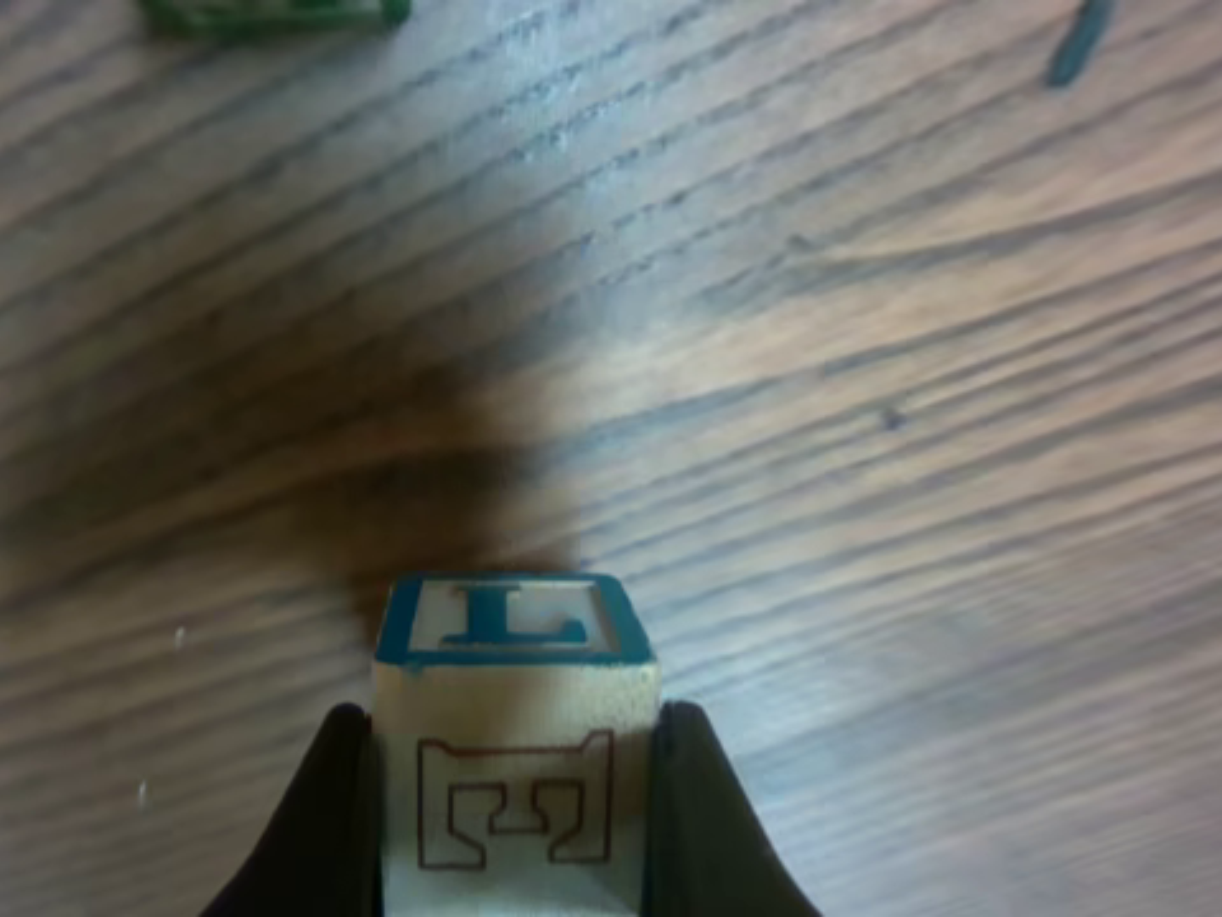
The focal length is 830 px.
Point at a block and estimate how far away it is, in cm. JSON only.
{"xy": [518, 689], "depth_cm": 8.2}
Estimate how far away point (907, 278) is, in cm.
11.7
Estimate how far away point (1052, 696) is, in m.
0.14
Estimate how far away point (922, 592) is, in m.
0.13
